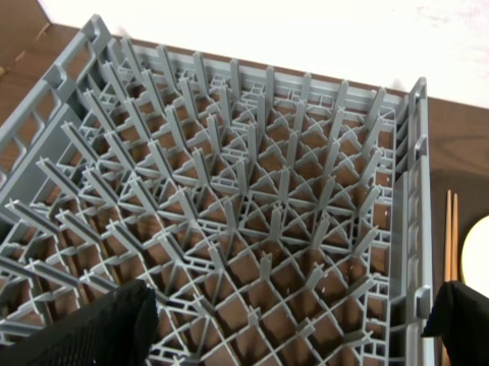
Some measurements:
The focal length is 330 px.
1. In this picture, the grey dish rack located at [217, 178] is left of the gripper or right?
left
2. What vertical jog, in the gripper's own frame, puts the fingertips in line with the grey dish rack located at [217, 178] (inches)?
down: 4.8
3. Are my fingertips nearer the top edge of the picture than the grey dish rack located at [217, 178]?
no
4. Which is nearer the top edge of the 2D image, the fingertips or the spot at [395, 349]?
the fingertips
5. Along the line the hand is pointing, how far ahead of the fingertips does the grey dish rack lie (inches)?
13.5
